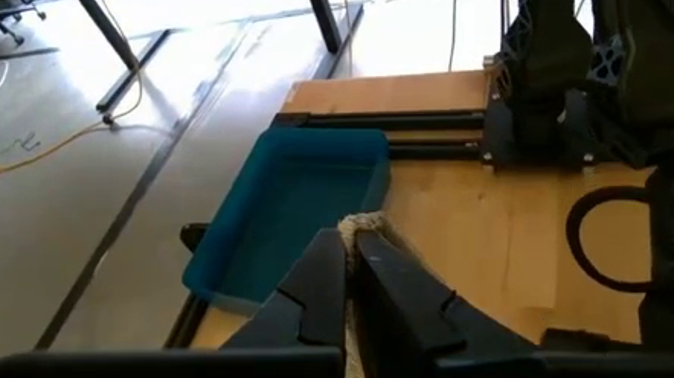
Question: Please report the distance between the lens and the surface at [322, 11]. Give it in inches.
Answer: I'd estimate 89.3 inches.

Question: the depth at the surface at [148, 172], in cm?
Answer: 232.5 centimeters or so.

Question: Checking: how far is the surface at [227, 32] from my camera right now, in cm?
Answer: Close to 302.3 centimeters.

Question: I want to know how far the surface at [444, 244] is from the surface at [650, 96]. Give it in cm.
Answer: Roughly 28.2 centimeters.

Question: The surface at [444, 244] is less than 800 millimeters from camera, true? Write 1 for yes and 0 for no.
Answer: 1

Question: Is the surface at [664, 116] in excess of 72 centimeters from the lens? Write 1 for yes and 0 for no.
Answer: 0

